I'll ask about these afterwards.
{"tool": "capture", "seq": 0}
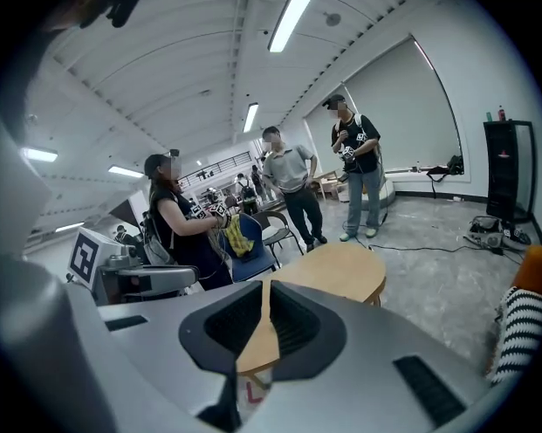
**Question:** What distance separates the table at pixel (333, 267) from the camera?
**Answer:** 0.68 meters.

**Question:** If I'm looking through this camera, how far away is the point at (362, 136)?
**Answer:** 0.98 meters.

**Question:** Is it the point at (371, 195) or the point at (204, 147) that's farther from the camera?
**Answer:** The point at (204, 147).

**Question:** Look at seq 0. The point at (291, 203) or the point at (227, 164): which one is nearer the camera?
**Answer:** The point at (291, 203).

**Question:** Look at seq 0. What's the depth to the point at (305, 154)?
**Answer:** 1.37 meters.

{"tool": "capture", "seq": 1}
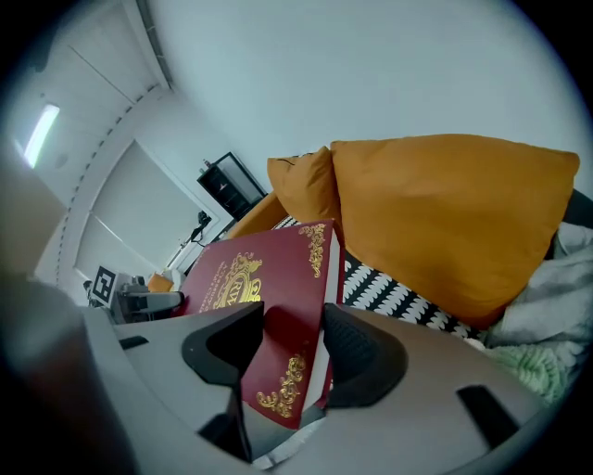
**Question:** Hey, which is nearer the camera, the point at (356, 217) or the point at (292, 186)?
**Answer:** The point at (356, 217).

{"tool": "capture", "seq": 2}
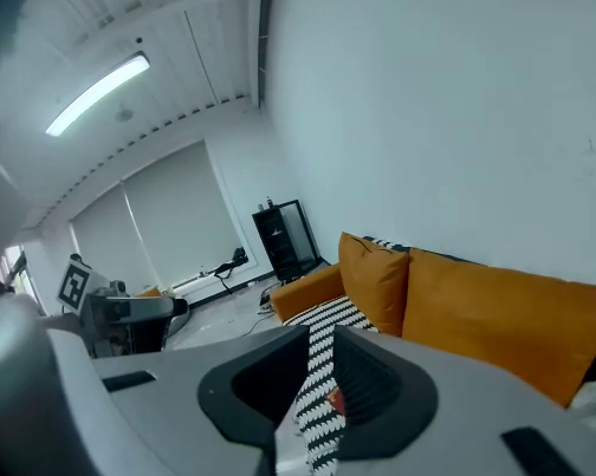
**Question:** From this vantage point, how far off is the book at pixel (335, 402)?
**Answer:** 0.41 meters.

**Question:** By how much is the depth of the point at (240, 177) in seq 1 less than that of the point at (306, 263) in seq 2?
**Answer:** 0.50 meters.

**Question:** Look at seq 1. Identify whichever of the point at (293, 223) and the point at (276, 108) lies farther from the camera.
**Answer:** The point at (293, 223).

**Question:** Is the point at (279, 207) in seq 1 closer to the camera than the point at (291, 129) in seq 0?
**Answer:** Yes.

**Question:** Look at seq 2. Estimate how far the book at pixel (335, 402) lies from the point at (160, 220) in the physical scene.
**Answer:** 3.39 meters.

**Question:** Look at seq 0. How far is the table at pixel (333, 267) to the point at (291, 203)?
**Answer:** 0.97 meters.

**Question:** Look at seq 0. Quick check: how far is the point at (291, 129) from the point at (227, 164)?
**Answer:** 2.44 meters.

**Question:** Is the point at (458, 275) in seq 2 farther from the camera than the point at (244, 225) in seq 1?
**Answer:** No.

